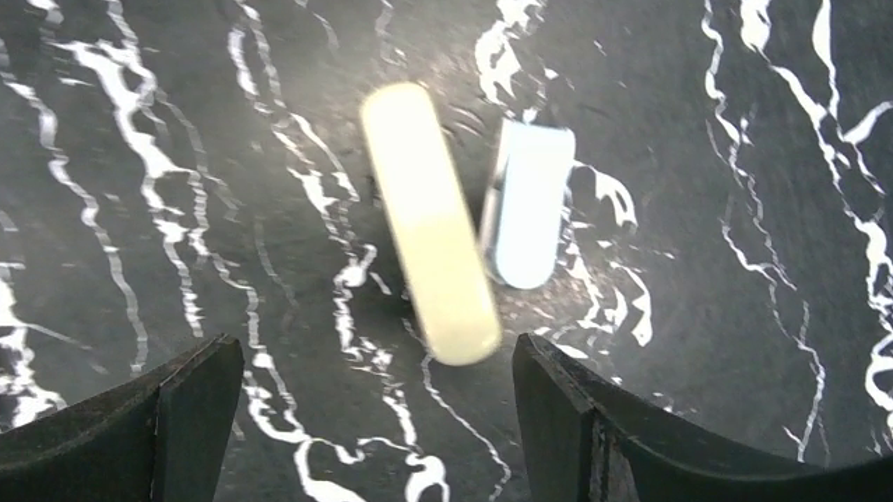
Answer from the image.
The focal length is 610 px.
Q: Operator question: is the stapler located at <531, 209> on the right of the gripper?
A) No B) Yes
A: B)
Q: In the approach direction, what's the distance between the fingertips and the stapler located at <531, 209>?
A) 0.9 centimeters B) 1.8 centimeters C) 7.9 centimeters D) 3.8 centimeters
A: C)
